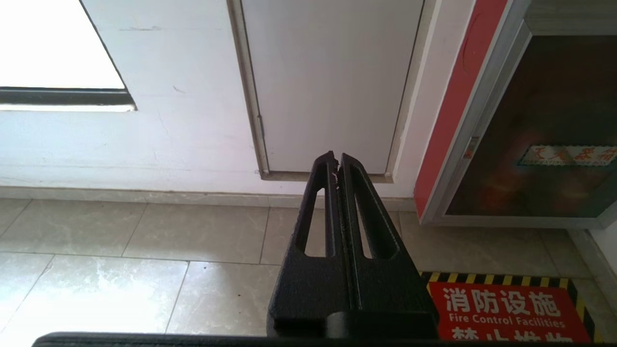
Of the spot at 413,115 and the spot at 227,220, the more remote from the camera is the spot at 227,220.
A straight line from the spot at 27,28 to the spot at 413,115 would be 129.6 cm long.
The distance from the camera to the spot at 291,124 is 116.7 cm.
